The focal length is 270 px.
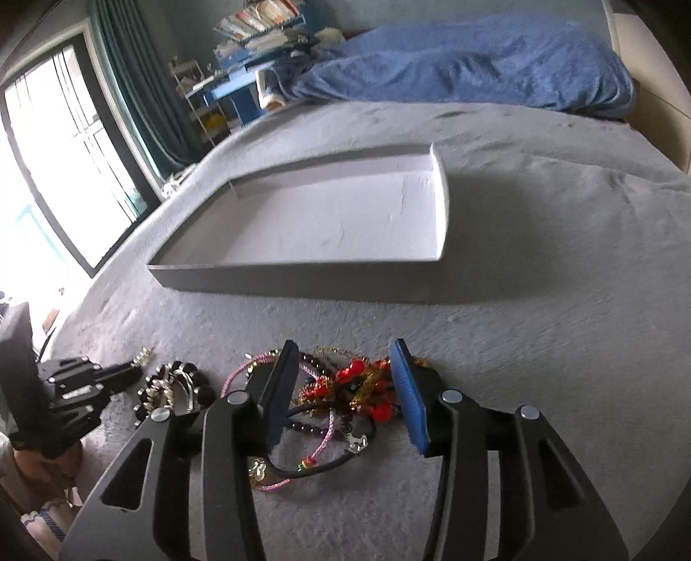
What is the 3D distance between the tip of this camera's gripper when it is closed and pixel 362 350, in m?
0.027

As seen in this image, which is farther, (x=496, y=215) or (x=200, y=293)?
(x=200, y=293)

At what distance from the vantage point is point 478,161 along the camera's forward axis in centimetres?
28.0

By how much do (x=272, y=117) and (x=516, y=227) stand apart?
84.5 centimetres

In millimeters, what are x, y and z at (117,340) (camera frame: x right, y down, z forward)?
(-268, 69, 227)

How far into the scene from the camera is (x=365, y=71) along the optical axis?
2.334ft

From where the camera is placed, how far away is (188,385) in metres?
0.149

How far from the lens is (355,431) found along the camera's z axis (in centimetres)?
11.9

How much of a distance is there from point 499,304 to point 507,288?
0.015 metres

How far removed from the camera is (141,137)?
1.273m

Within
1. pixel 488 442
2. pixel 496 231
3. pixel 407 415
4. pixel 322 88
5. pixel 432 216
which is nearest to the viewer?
pixel 488 442

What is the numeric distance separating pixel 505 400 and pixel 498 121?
1.712ft

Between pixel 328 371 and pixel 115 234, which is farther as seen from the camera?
pixel 115 234

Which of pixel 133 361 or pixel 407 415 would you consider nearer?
pixel 407 415

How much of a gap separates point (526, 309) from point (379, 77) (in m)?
0.908

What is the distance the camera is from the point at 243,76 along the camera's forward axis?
1121mm

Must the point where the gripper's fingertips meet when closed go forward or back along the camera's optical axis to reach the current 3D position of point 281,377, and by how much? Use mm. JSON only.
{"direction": "back", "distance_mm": 40}

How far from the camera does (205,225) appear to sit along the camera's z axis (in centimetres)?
31.7

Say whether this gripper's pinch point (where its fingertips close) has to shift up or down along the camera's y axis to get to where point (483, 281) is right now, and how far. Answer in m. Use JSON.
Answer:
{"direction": "up", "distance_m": 0.038}

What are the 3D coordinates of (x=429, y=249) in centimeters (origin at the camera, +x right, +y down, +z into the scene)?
(6.6, -2.6, 19.2)

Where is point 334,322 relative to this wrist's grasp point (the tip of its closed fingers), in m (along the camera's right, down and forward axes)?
(-0.006, -0.011, 0.044)

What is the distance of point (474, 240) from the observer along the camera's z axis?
0.190 m

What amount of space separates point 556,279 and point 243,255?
0.912 feet

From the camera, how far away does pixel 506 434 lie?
0.062 metres

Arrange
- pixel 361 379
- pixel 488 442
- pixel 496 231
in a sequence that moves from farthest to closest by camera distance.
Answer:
pixel 496 231 > pixel 361 379 > pixel 488 442

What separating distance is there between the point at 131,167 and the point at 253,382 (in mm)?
2289

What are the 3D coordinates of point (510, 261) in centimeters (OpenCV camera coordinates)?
(12.3, -1.6, 16.6)
